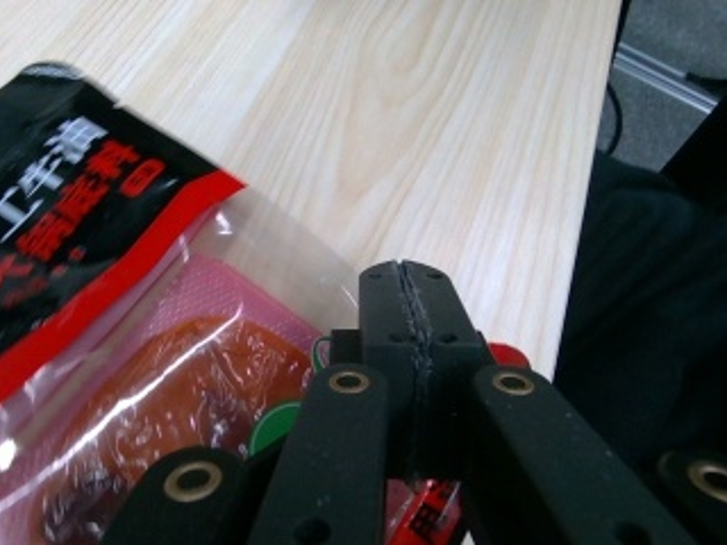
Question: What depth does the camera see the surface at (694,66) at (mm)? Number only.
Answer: 1188

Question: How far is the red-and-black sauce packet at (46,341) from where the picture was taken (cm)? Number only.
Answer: 10.3

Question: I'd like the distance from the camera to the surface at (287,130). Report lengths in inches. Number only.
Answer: 5.7

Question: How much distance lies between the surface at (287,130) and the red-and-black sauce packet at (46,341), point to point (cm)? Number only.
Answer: 8.3

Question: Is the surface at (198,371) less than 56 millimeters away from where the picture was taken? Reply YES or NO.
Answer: NO.

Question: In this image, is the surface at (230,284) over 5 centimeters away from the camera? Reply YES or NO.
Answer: YES.

